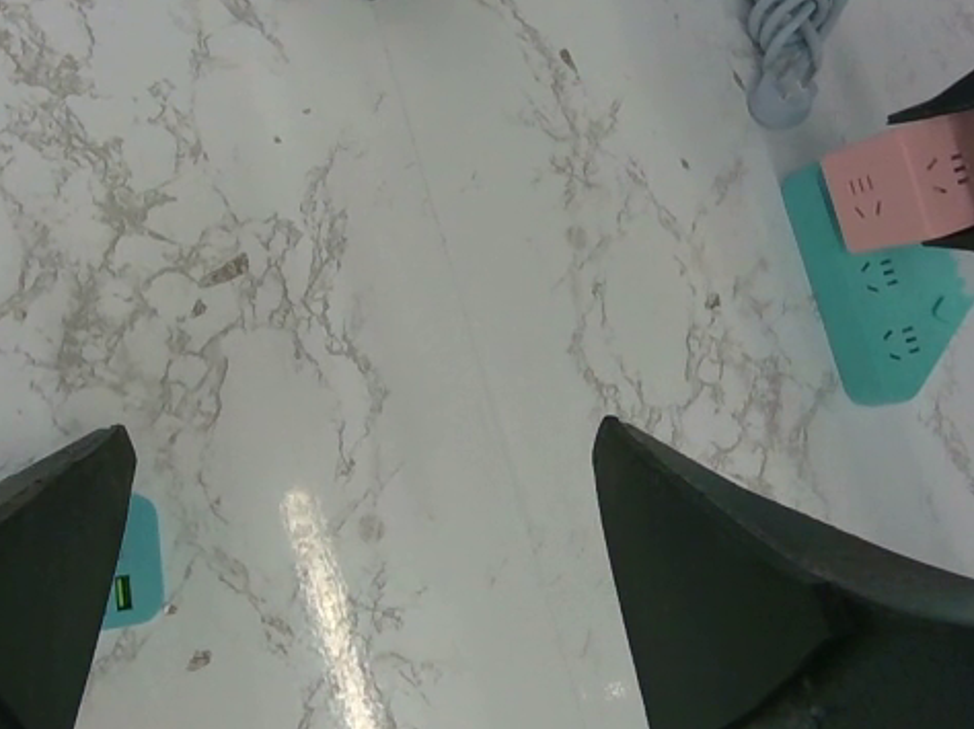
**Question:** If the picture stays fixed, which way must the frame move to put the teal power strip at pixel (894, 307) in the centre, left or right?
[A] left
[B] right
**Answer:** B

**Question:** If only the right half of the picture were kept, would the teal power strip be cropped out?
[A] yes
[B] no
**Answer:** B

